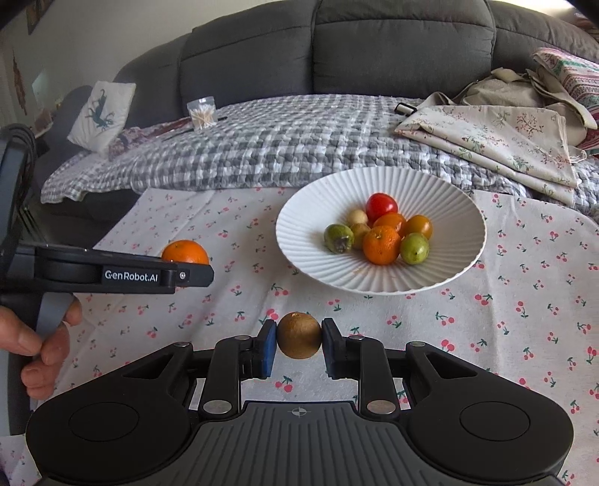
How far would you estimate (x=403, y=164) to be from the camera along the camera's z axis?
36.0cm

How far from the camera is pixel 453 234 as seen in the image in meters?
0.254

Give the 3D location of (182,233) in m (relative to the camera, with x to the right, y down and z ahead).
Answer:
(-0.176, -0.038, 0.392)

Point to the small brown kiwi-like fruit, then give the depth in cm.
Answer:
(299,336), 12.6 cm

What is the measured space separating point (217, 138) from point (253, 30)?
0.672 metres

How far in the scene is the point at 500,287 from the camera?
22.3cm

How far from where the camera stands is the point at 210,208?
43.1 cm

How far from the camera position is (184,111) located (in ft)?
3.285

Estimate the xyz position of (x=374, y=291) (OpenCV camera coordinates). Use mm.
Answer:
(56, 24, 206)

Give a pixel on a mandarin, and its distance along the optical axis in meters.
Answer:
(382, 244), 0.250 meters

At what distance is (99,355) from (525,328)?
43.3 centimetres

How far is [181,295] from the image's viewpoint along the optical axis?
29.6cm

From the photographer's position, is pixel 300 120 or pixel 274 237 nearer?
pixel 274 237

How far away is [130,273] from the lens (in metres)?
0.133

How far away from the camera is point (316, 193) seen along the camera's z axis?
34.0 centimetres

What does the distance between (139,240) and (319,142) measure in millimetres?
331

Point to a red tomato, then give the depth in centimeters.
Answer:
[380,205], 29.8 centimeters

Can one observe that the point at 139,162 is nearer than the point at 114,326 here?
No

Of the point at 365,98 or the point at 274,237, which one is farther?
the point at 365,98

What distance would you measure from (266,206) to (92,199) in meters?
0.645

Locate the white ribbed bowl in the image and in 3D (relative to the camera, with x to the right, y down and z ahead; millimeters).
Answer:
(441,209), at (162, -57, 289)
